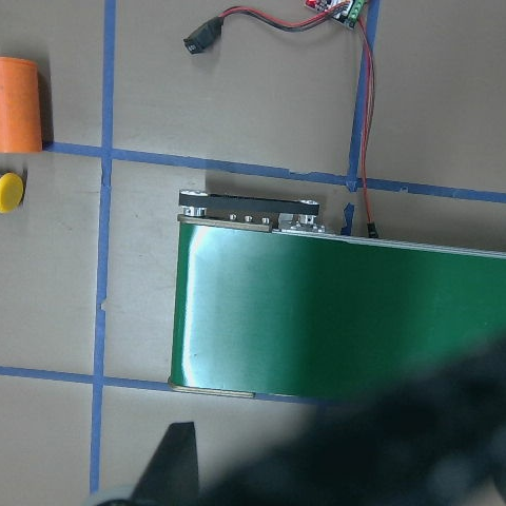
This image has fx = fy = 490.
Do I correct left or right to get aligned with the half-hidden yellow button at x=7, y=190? left
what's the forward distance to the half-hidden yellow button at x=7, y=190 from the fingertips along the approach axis around 30.7 centimetres
